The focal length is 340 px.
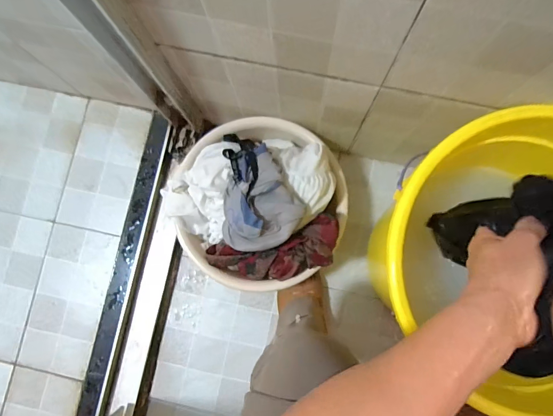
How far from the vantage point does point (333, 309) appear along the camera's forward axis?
69.7 centimetres

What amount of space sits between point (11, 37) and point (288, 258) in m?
0.599

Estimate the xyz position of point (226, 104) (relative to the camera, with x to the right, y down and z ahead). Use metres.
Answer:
(-0.091, -0.189, 0.630)

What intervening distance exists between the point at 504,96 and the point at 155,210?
24.55 inches

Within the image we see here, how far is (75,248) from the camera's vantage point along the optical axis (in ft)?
2.384

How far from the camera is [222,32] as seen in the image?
1.431 feet

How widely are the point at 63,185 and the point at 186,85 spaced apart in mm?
380

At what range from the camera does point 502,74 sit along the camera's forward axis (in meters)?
0.380

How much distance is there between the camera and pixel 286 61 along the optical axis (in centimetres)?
45.4

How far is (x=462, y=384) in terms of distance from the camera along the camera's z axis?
22.9cm

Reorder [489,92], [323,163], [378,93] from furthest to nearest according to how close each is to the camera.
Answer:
[323,163] → [378,93] → [489,92]

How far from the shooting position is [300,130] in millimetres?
637

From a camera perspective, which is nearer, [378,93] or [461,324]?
[461,324]

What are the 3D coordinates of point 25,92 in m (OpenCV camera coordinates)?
(-0.568, -0.260, 0.787)

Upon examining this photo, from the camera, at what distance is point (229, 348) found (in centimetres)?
69.9

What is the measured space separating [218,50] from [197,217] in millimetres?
291

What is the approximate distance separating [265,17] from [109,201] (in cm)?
53.1

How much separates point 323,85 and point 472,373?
1.319 feet

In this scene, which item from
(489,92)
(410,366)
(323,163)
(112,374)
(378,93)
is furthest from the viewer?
(112,374)

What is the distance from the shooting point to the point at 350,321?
0.693 m

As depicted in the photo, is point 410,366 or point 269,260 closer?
point 410,366

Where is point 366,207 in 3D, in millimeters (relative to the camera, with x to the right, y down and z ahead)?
(196, 0, 732)

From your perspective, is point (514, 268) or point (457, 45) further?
point (457, 45)
